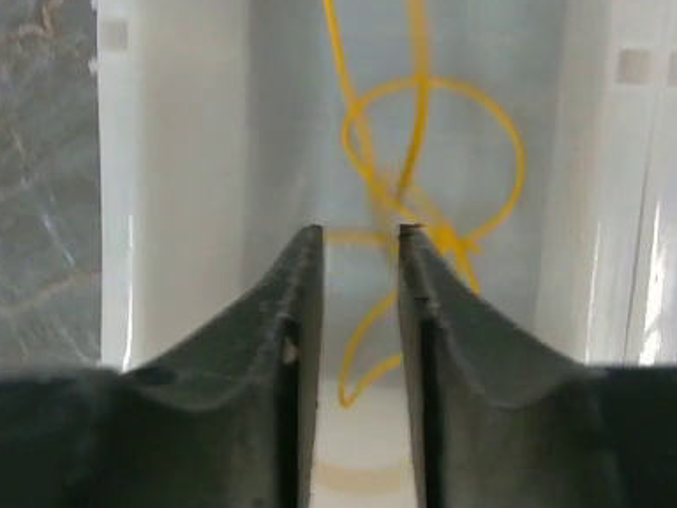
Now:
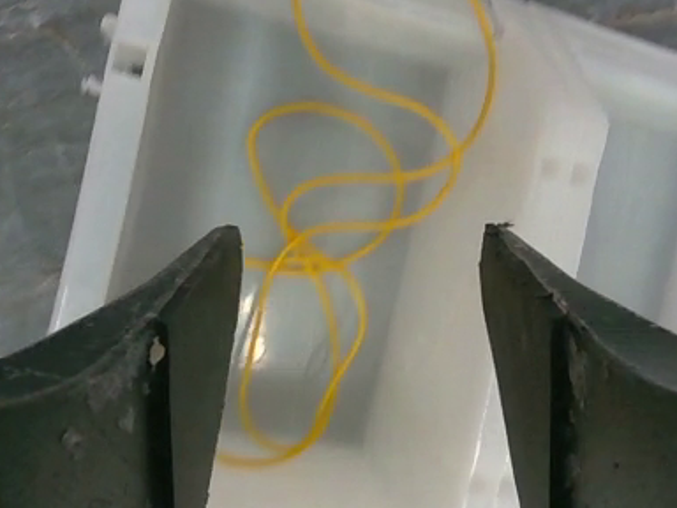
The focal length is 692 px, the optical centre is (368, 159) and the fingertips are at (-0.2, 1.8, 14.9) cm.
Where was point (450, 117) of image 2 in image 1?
[571, 16]
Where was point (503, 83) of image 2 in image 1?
out of view
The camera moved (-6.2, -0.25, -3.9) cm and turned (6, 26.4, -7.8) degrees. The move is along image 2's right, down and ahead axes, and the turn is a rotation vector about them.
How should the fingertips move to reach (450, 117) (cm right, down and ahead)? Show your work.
Same point in image 1: (571, 16)
Lens distortion: small
Without the rotation = (571, 16) rotated by (-6, -26.4, 7.8) degrees = (257, 100)
Parallax in x = 257 - 450 = -193 px
Pixels from centre = 257 - 368 = -111 px
Depth = (focal length * move right - pixels from centre * move ahead) / parallax = (692 * (-6.2) - (-111) * (-3.9)) / (-193) = (-4290.4 - 432.9) / (-193) = -4723.3 / (-193) = 24.5 cm
Right of the camera = (x - centre x) * depth / focal length = (450 - 368) * 24.5 / 692 = 2.9 cm
Down from the camera = (y - centre y) * depth / focal length = (117 - 159) * 24.5 / 692 = -1.5 cm
Offset = (right, down, depth) - fingertips = (2.9, -1.5, 24.5) - (-0.2, 1.8, 14.9) = (3.1, -3.3, 9.6) cm
Is that point where the fingertips would close? no
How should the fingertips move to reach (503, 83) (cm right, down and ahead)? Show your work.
Same point in image 1: out of view, so can't triangulate
Depth ~ 20.8 cm
Right of the camera = (x - centre x) * depth / focal length = (503 - 368) * 20.8 / 692 = 4.1 cm
Down from the camera = (y - centre y) * depth / focal length = (83 - 159) * 20.8 / 692 = -2.3 cm
Offset = (right, down, depth) - fingertips = (4.1, -2.3, 20.8) - (-0.2, 1.8, 14.9) = (4.3, -4.1, 5.9) cm
Is that point where the fingertips would close? no
